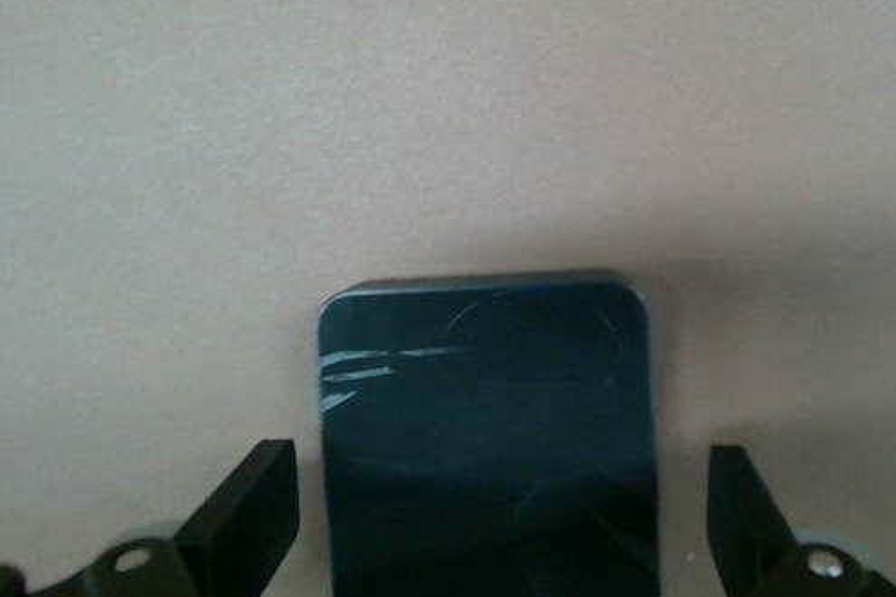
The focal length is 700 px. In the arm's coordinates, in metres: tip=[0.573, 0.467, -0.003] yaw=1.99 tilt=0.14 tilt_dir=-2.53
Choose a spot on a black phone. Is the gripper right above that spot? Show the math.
Black phone: pixel (495, 458)
Spot straight below the gripper: (508, 462)
Error right in the picture: about -0.002 m
Error up in the picture: about 0.004 m
Picture right, in the arm's axes = (cos(yaw), sin(yaw)) = (cos(1.99), sin(1.99)) = (-0.407, 0.913)
Picture up, in the arm's axes = (-sin(yaw), cos(yaw)) = (-0.913, -0.407)
Move = error right * picture right + error up * picture up = -0.002 * (-0.407, 0.913) + 0.004 * (-0.913, -0.407) = (-0.003, -0.003) m
Goal = tip + move = (0.573, 0.467) + (-0.003, -0.003) = (0.570, 0.464) m
Length of the move = sqrt((-0.003)^2 + (-0.003)^2) = 0.004 m
Lined up (within 0.02 m)? 0.004 < 0.02, so yes
